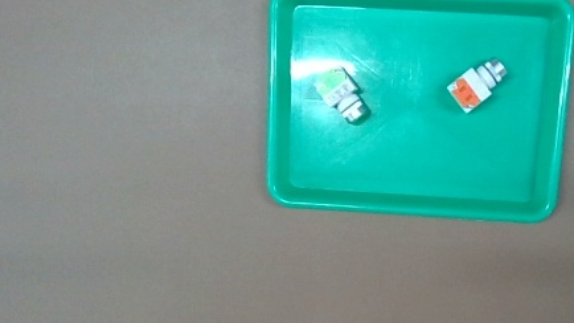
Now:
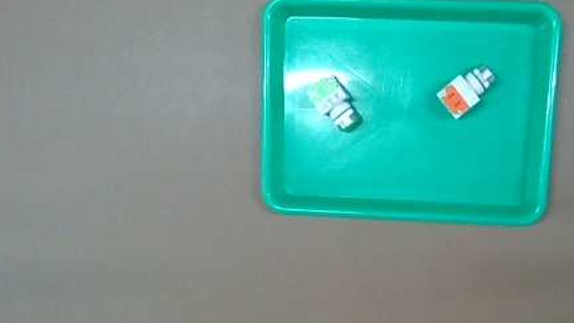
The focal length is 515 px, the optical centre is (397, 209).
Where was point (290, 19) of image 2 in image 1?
[298, 7]
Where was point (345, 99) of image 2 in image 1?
[354, 91]
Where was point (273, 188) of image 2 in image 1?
[278, 181]
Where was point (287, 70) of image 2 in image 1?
[294, 60]
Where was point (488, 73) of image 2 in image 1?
[500, 66]
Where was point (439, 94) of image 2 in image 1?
[450, 87]
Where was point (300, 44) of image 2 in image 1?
[308, 34]
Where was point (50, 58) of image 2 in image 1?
[51, 45]
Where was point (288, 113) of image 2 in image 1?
[295, 104]
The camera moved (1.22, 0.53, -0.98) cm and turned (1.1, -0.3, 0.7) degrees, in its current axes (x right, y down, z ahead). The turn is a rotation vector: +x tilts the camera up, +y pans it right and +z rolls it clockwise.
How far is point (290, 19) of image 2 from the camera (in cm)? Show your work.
Match in image 1: (298, 7)
Lens distortion: small
With the camera's turn undone = (298, 7) rotated by (-1.1, 0.3, -0.7) degrees = (299, 20)
Disparity in x = 299 - 290 = 9 px, too small to triangulate
Depth by eye: about 60.0 cm
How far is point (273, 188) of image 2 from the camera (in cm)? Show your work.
Match in image 1: (278, 181)
Lens distortion: small
With the camera's turn undone = (278, 181) rotated by (-1.1, 0.3, -0.7) degrees = (281, 192)
Disparity in x = 281 - 273 = 8 px, too small to triangulate
Depth by eye: about 62.4 cm
